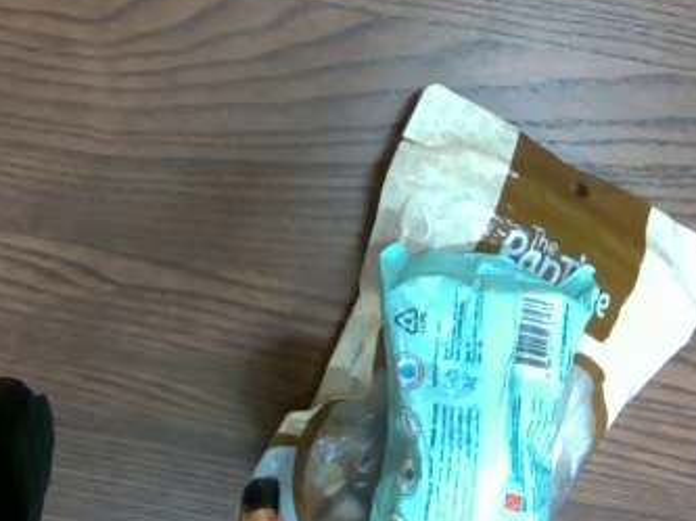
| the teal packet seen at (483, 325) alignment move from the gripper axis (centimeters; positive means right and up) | +4.3, -8.1 |
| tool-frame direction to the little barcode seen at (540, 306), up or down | down |
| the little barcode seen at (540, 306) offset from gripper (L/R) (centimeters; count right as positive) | +6.3 |
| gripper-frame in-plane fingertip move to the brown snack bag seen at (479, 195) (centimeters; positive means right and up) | +4.4, -4.9 |
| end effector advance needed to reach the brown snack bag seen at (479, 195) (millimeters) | 162 |
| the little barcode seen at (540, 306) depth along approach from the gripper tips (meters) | 0.129 |
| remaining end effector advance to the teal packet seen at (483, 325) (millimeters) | 125 |
